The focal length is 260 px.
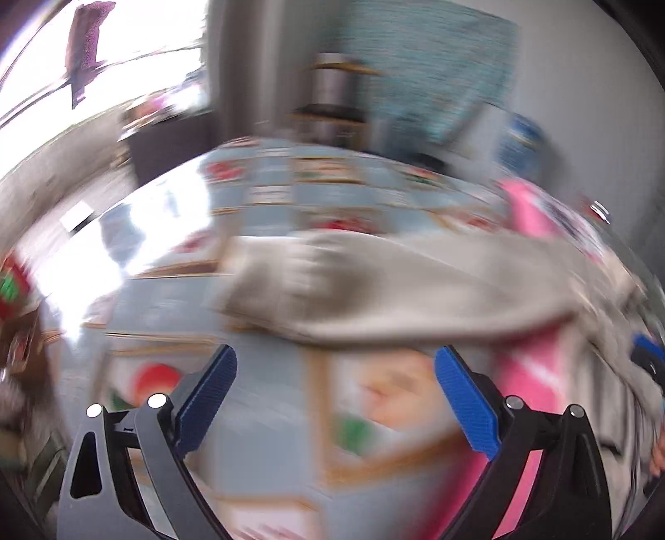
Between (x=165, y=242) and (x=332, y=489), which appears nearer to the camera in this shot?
(x=332, y=489)

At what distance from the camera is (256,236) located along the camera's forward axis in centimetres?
29.8

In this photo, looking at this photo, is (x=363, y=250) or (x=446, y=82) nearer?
(x=363, y=250)

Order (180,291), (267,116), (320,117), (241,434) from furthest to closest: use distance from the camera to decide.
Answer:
(267,116), (320,117), (180,291), (241,434)

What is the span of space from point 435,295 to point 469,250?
0.110m

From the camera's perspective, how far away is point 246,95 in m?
1.424

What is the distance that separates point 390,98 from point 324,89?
1.581ft

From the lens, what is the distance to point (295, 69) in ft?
4.483

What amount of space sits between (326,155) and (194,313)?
1.429 ft

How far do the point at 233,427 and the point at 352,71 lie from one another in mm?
1761

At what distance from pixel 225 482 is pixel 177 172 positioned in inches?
20.35

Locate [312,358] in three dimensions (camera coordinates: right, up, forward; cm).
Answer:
(-1.6, -6.9, 19.2)

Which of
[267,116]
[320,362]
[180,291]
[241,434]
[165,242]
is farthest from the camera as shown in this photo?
[267,116]

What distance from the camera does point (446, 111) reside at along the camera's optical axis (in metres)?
1.407

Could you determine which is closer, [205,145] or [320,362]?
[320,362]

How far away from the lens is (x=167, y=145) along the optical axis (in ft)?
3.652

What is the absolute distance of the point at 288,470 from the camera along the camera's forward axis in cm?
12.6

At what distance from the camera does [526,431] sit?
0.154ft

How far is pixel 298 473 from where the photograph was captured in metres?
0.125

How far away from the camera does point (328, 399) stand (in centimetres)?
16.7

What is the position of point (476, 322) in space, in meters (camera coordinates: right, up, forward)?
(0.124, -0.044, 0.193)

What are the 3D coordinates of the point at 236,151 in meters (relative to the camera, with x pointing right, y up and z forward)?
(-0.216, 0.269, 0.508)
